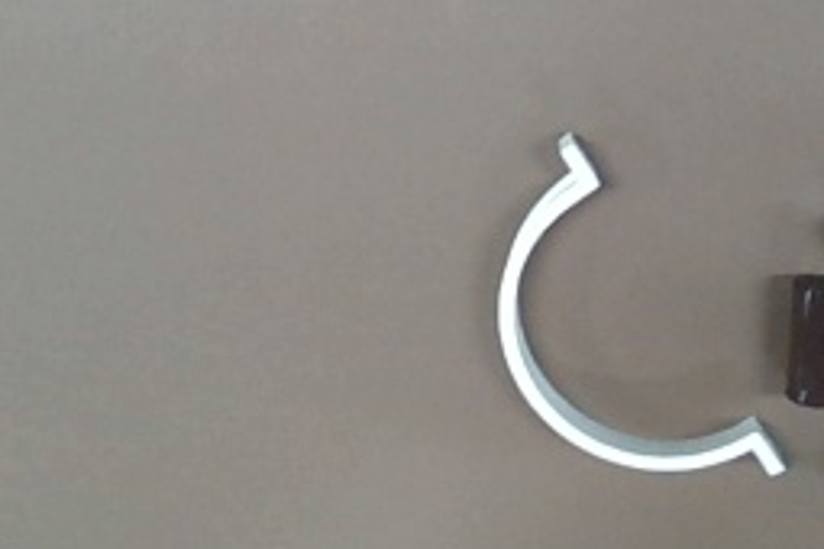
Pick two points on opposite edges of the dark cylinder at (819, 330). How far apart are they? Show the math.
True size: about 6.4 cm
Edges: (814, 406), (823, 277)
Size in the image = sqrt((823 - 814)^2 + (406 - 277)^2) = 129 px
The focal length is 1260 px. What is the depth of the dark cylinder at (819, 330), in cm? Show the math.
Distance = focal length * true size / size in the image = 1260 * 6.4 / 129 = 62.5 cm
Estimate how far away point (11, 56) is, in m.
0.654
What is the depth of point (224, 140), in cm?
64.9
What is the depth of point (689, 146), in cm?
62.3
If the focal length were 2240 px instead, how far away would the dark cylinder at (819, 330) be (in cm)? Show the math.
Distance = focal length * true size / size in the image = 2240 * 6.4 / 129 = 111.1 cm
